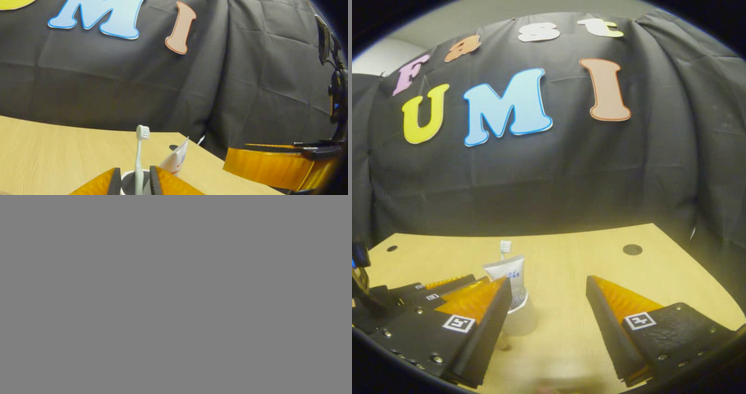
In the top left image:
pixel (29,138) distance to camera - 0.229 metres
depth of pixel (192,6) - 0.746 metres
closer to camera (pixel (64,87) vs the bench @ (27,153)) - the bench @ (27,153)
